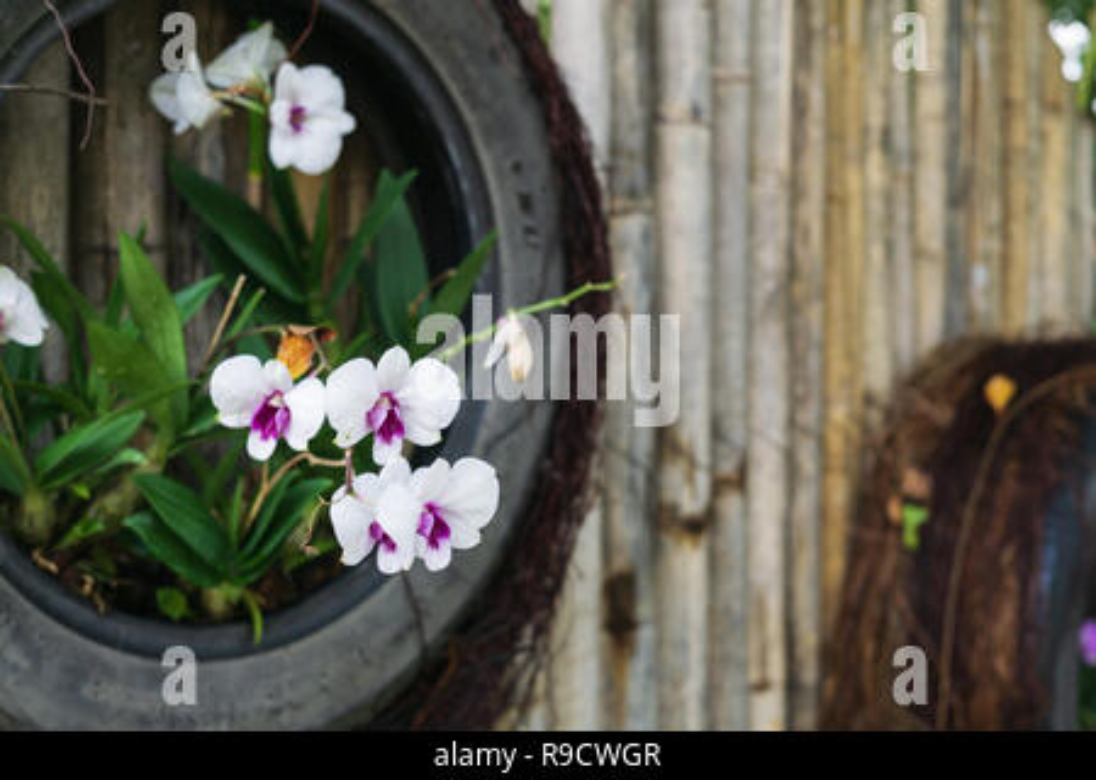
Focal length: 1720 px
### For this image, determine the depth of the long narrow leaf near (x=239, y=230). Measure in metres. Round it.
0.90 metres.

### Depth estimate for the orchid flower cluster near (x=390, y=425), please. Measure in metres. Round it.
0.69 metres.

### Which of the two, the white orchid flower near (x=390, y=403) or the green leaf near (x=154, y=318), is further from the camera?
The green leaf.

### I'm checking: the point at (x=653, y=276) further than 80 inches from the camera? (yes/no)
No.

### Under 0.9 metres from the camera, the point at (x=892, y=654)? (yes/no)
No.

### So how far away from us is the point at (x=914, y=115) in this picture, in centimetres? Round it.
134 centimetres.

